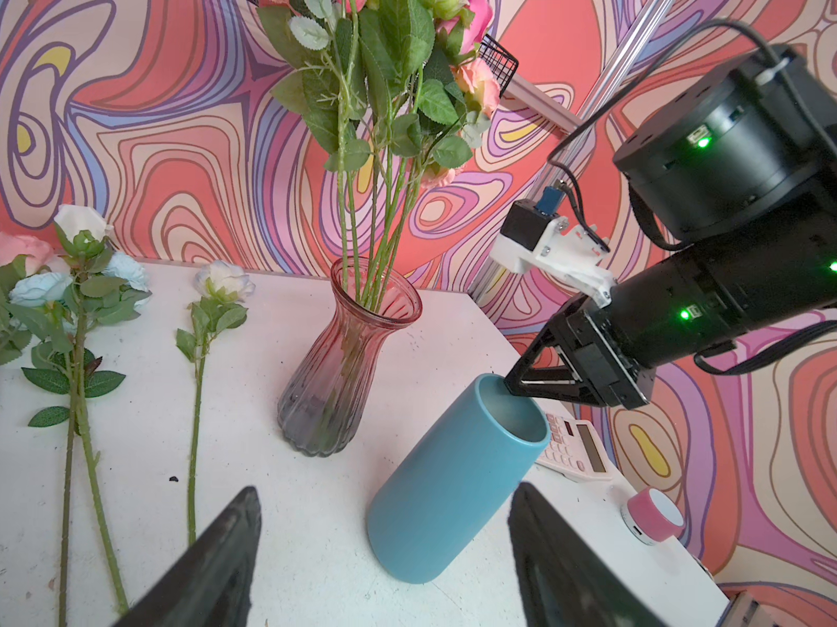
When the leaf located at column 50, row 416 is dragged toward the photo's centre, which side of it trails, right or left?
left
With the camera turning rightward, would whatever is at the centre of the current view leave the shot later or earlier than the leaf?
later
